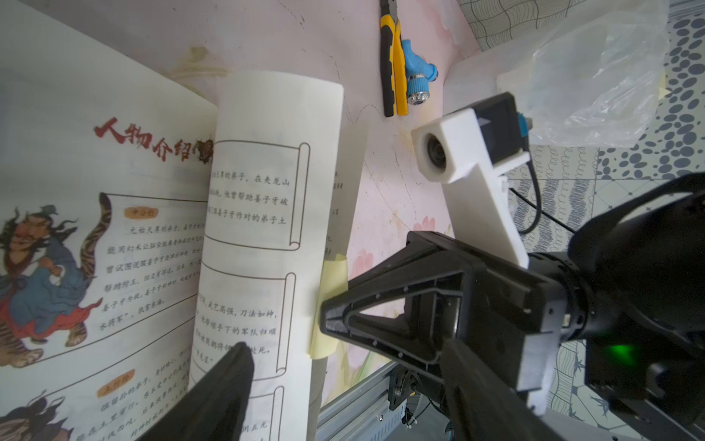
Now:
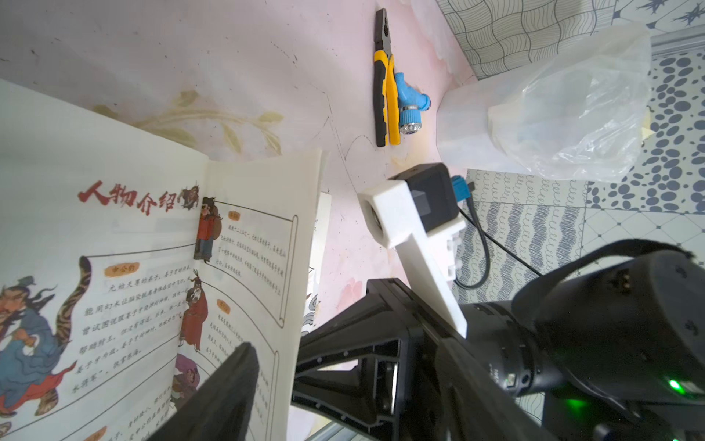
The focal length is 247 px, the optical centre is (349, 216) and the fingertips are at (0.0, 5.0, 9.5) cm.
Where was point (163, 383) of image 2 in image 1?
[187, 338]
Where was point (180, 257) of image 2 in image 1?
[198, 212]
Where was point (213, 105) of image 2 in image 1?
[223, 63]
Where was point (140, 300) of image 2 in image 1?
[161, 248]
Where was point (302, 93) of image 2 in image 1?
[310, 56]
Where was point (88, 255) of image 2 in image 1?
[107, 192]
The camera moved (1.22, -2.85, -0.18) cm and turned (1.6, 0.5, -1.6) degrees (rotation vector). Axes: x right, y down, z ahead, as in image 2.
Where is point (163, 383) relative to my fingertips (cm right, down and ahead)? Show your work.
Match in image 1: (187, 338)
Lens distortion: small
Corrected for the turn = (187, 338) rotated by (-1.6, -0.5, 1.6) degrees = (178, 343)
Parallax in y = 343 - 383 = -40 px
Pixels from centre = 343 - 216 = 127 px
Depth = (focal length · move down - pixels from centre · move ahead) / parallax = (247 · (-2.85) - 127 · (-0.18)) / (-40) = (-703.95 - (-22.86)) / (-40) = -681.09 / (-40) = 17.0 cm
Right of the camera ≈ -12.8 cm
Down from the camera ≈ 10.8 cm
Offset = (right, down, depth) - fingertips = (-12.8, 10.8, 17.0) - (0.0, 5.0, 9.5) = (-12.8, 5.8, 7.5) cm
Between the fingers? no
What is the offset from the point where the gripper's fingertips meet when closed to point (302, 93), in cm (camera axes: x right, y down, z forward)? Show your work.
Match in image 1: (310, 56)
Lens distortion: small, but non-square pixels can throw off triangulation
Depth ≈ 27.5 cm
Right of the camera ≈ -5.3 cm
Down from the camera ≈ -12.8 cm
Offset = (right, down, depth) - fingertips = (-5.3, -12.8, 27.5) - (0.0, 5.0, 9.5) = (-5.3, -17.8, 18.0) cm
Between the fingers? no
